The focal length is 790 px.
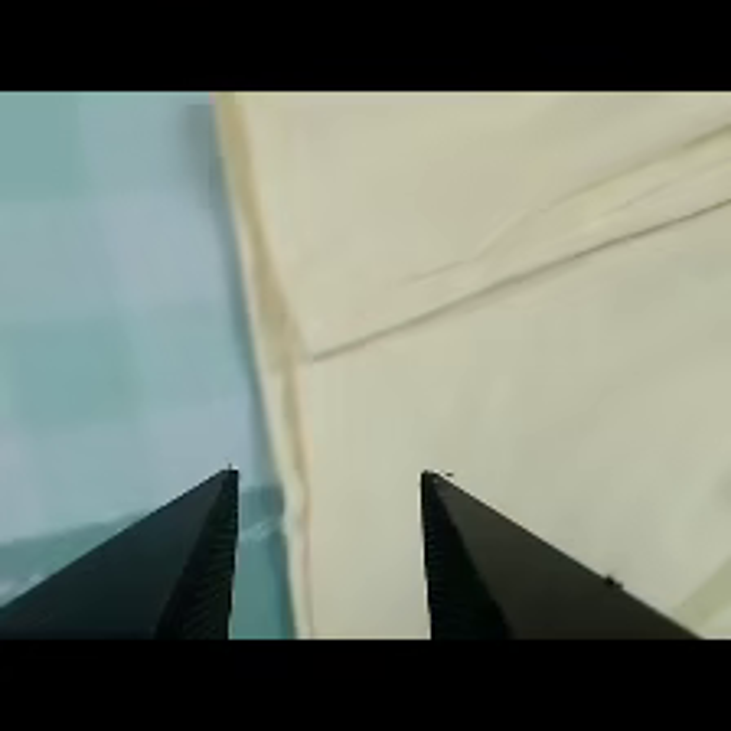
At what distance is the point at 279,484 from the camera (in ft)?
0.978

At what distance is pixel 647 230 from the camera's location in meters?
0.329

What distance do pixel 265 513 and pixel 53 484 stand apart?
0.258ft

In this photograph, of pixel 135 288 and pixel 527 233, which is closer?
pixel 135 288

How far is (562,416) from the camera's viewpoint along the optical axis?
1.125 ft

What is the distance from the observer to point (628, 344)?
34.4 centimetres

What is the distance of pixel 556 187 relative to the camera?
30.4 cm

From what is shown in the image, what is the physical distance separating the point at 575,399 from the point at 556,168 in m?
0.101

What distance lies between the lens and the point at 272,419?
0.943 feet

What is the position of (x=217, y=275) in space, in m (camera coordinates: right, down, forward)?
(-0.041, -0.034, 0.262)

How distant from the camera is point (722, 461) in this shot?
395mm

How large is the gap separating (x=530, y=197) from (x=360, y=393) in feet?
0.326

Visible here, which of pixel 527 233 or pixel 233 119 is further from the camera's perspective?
pixel 527 233

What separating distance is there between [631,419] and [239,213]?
8.21 inches

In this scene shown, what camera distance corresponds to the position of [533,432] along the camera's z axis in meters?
0.339

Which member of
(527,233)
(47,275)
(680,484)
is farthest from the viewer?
(680,484)

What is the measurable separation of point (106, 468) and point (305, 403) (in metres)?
0.074

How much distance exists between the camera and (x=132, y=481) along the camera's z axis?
0.274 meters

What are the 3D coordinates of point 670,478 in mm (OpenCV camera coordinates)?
(161, 49, 383)

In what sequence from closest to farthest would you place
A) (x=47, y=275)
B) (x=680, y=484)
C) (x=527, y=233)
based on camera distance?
(x=47, y=275) → (x=527, y=233) → (x=680, y=484)

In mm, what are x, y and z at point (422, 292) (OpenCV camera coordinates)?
(31, -32, 295)

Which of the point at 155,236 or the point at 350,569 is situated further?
the point at 350,569

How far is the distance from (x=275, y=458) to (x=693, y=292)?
20.2 centimetres
